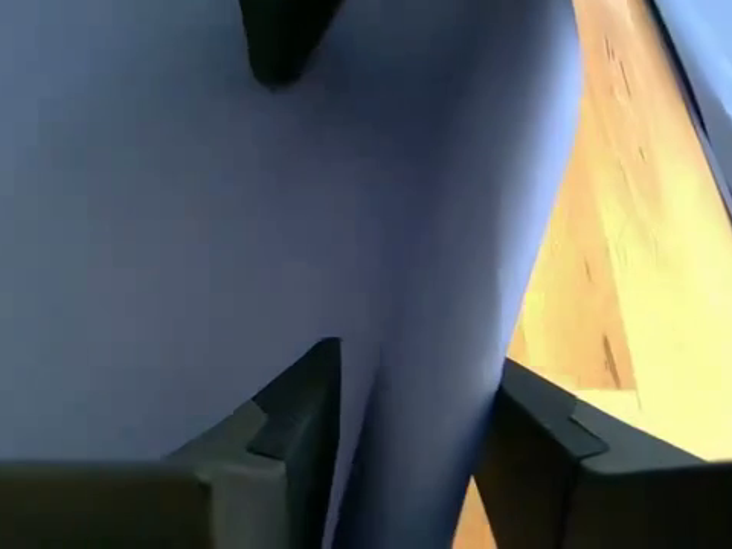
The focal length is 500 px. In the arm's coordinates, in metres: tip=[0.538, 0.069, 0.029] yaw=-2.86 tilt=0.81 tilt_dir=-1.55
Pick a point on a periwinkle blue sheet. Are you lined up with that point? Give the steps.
Periwinkle blue sheet: at (147, 220)
Spot straight below the gripper: (403, 360)
Error right in the image: about -0.064 m
Error up in the image: about 0.042 m
Image right, in the arm's axes = (cos(yaw), sin(yaw)) = (cos(-2.86), sin(-2.86)) = (-0.961, -0.278)
Image up, in the arm's axes = (-sin(yaw), cos(yaw)) = (0.278, -0.961)
Move = error right * image right + error up * image up = -0.064 * (-0.961, -0.278) + 0.042 * (0.278, -0.961) = (0.073, -0.023) m
Goal = tip + move = (0.538, 0.069) + (0.073, -0.023) = (0.611, 0.046) m
Distance to move = sqrt(0.073^2 + (-0.023)^2) = 0.077 m
Lined up (within 0.02 m)? 0.077 >= 0.02, so no
